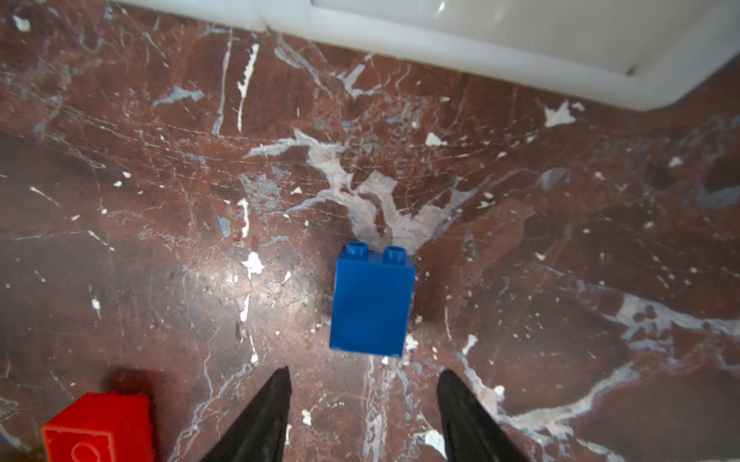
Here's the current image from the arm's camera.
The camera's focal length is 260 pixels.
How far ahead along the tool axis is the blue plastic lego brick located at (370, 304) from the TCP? 2.0 centimeters.
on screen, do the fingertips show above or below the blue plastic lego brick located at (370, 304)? Below.
